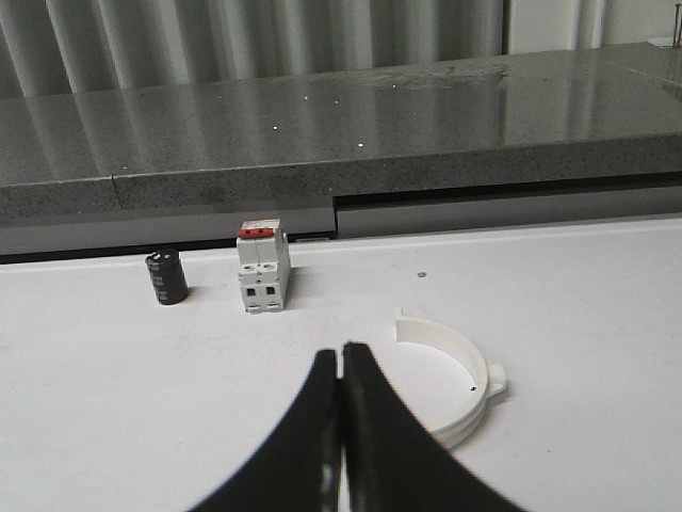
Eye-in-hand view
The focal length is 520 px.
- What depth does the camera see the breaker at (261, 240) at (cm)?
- approximately 46.4 centimetres
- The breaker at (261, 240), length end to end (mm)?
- approximately 83 millimetres
